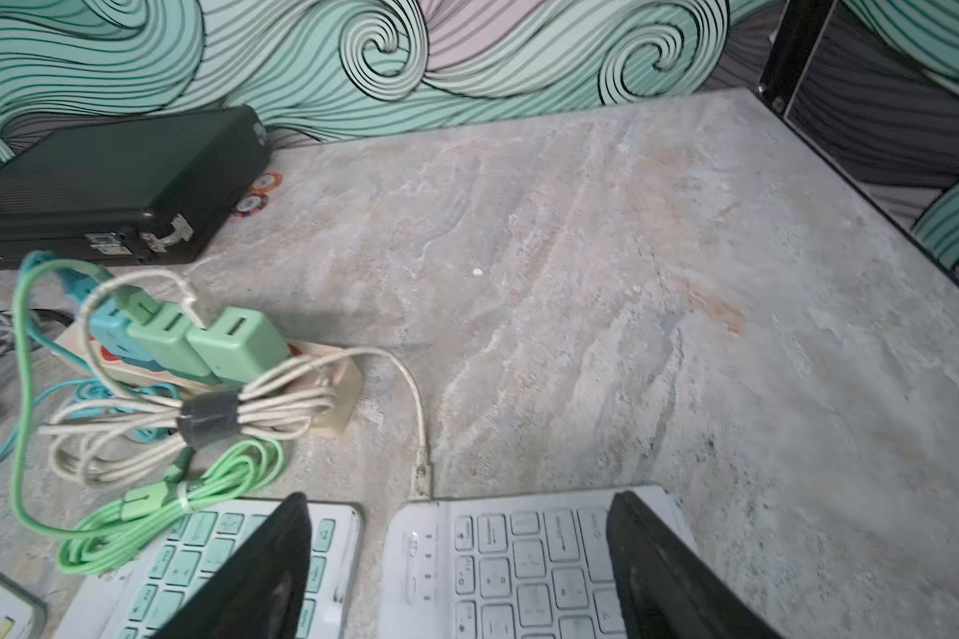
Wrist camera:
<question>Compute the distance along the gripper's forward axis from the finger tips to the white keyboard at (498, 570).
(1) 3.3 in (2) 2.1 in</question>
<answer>2</answer>
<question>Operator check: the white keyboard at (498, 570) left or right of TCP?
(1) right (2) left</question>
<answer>1</answer>
